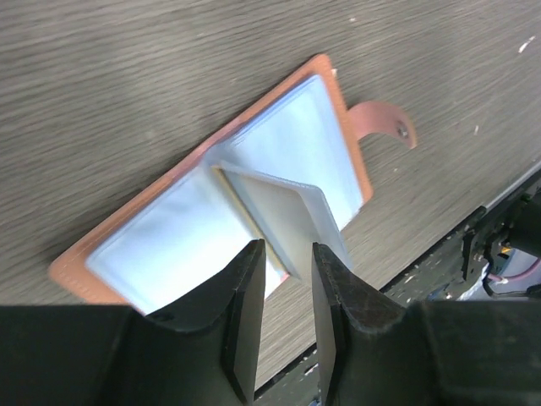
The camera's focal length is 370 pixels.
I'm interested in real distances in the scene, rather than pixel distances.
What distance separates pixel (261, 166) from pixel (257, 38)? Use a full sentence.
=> Taking depth into account, pixel (261, 166) and pixel (257, 38) are 5.9cm apart.
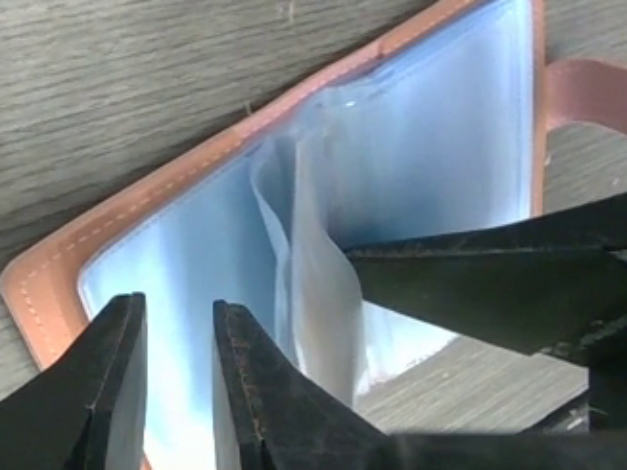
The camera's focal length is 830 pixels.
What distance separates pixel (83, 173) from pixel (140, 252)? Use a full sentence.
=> Taking depth into account, pixel (83, 173) and pixel (140, 252) are 2.4cm apart.
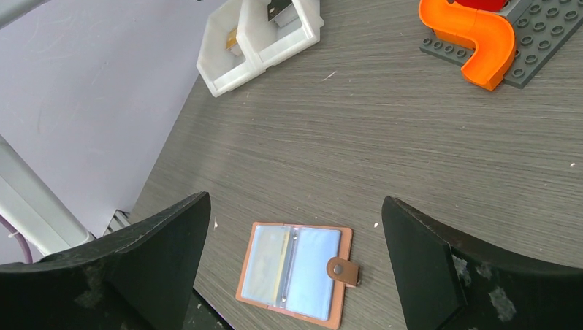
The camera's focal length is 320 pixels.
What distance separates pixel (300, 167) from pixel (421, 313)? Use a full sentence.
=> Taking depth into account, pixel (300, 167) and pixel (421, 313) are 33.9cm apart.
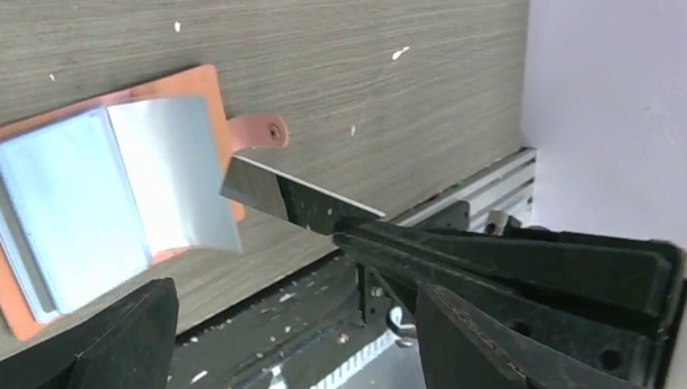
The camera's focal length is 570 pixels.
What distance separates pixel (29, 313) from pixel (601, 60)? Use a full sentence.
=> Taking depth into account, pixel (29, 313) and pixel (601, 60) are 67.8cm apart.
